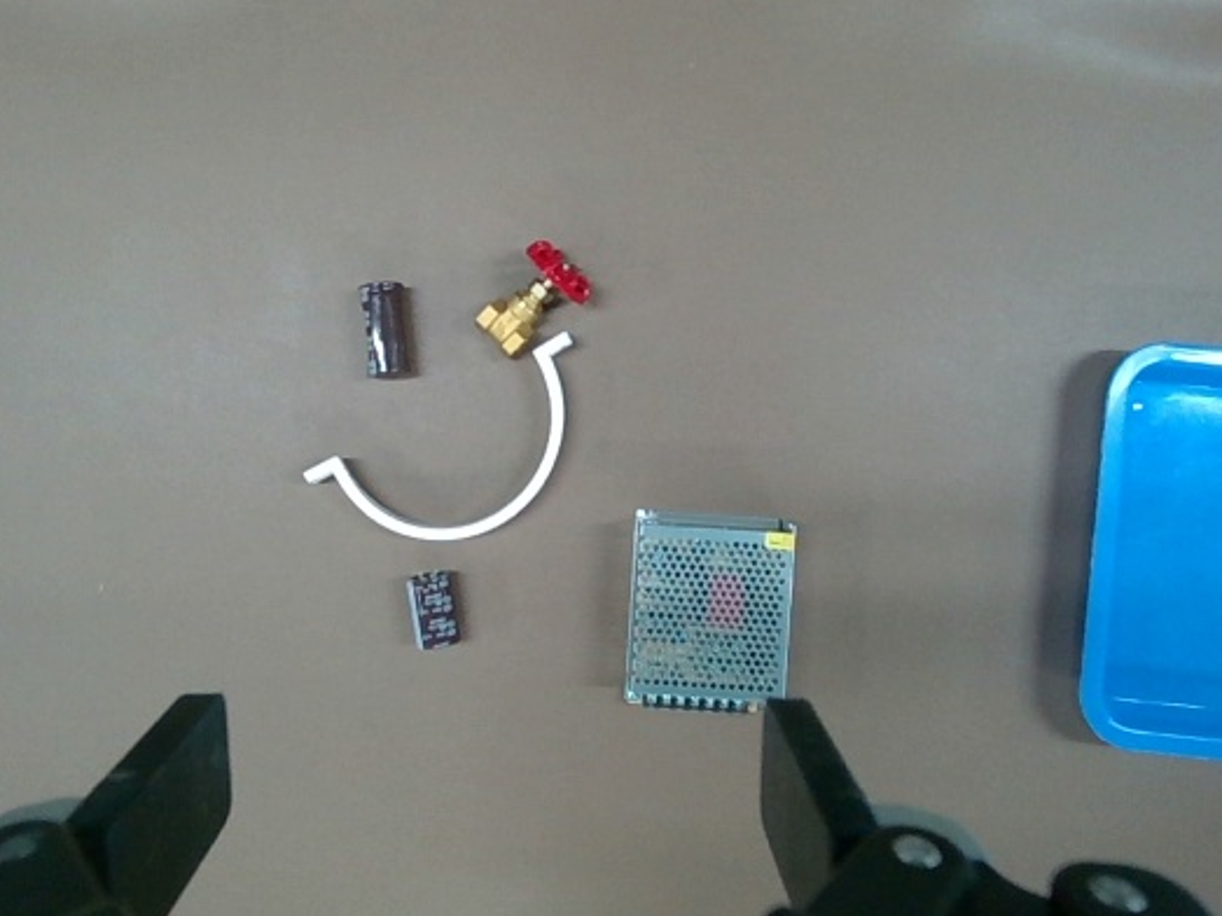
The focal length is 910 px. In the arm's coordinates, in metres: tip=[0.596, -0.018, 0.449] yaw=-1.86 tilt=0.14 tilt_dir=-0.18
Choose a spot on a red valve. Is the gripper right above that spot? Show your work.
Red valve: at (557, 272)
Spot straight below the gripper: (549, 530)
Gap right in the image ≈ 0.009 m
Gap up in the image ≈ 0.169 m
Image right, in the arm's axes = (cos(yaw), sin(yaw)) = (cos(-1.86), sin(-1.86)) = (-0.285, -0.958)
Image up, in the arm's axes = (-sin(yaw), cos(yaw)) = (0.958, -0.285)
Move = gap right * image right + gap up * image up = 0.009 * (-0.285, -0.958) + 0.169 * (0.958, -0.285) = (0.159, -0.057) m
New position = tip + move = (0.596, -0.018) + (0.159, -0.057) = (0.755, -0.075) m
Distance to move = sqrt(0.159^2 + (-0.057)^2) = 0.169 m
Lined up (within 0.02 m)? 0.169 >= 0.02, so no
